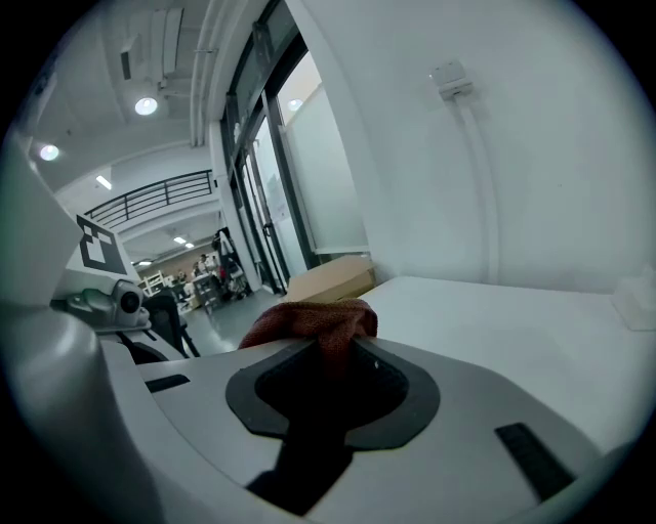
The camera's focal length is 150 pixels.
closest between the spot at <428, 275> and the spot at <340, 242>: spot at <428, 275>
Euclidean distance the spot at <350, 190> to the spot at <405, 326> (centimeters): 87.3
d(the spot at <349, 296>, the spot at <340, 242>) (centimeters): 76.4
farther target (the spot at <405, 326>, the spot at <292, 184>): spot at <292, 184>
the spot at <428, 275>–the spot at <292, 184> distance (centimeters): 132.3
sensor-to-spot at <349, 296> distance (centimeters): 43.8
